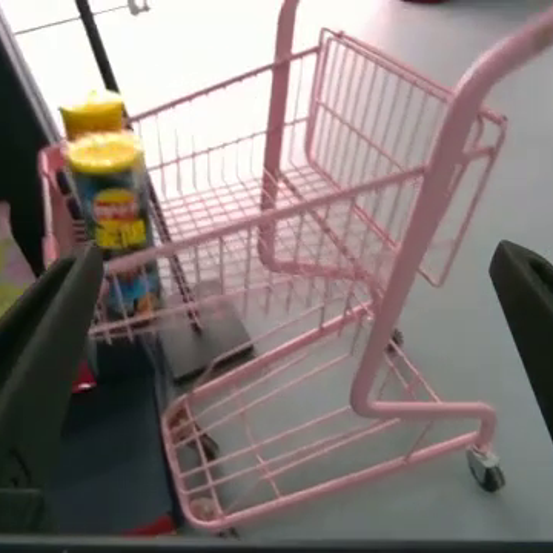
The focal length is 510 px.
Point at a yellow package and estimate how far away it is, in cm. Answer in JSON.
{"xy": [91, 117], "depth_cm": 53.2}
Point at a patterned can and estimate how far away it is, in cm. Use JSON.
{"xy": [115, 208], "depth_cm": 46.6}
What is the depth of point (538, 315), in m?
0.097
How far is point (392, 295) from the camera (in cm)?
58.0
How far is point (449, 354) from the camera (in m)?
1.223
